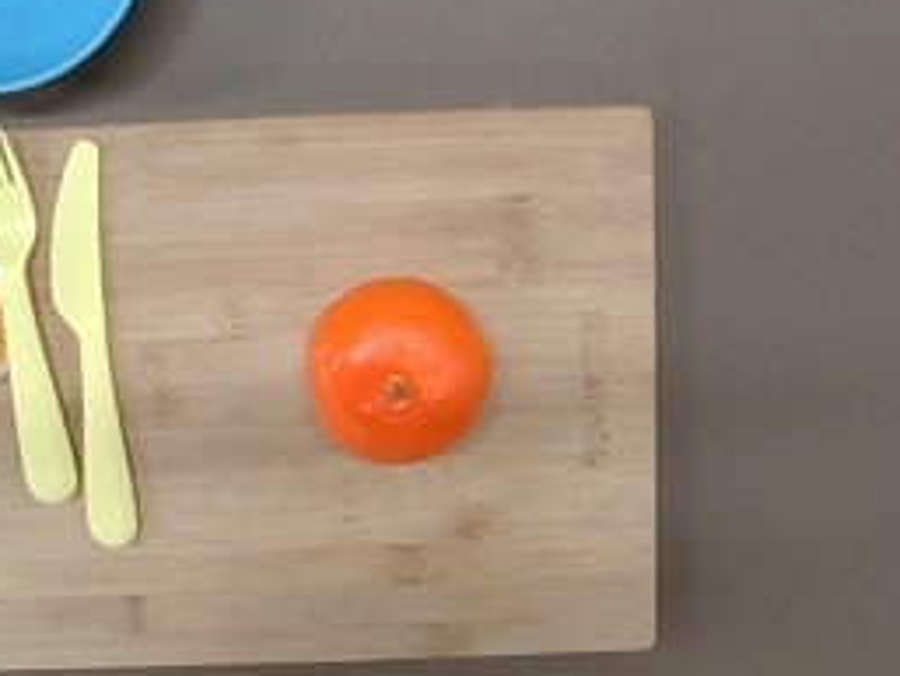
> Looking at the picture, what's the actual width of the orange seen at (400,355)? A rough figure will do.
~0.07 metres
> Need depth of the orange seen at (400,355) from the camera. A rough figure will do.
~0.52 metres
